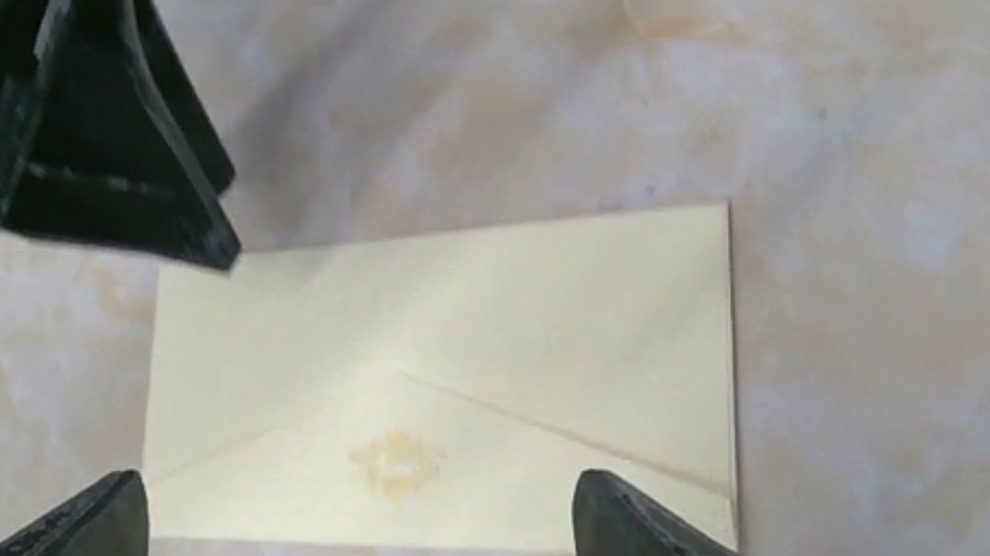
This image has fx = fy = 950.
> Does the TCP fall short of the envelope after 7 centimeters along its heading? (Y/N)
Y.
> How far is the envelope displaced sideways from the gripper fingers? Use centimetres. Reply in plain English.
To be in line with the envelope, the fingertips should slide 1.0 centimeters right.
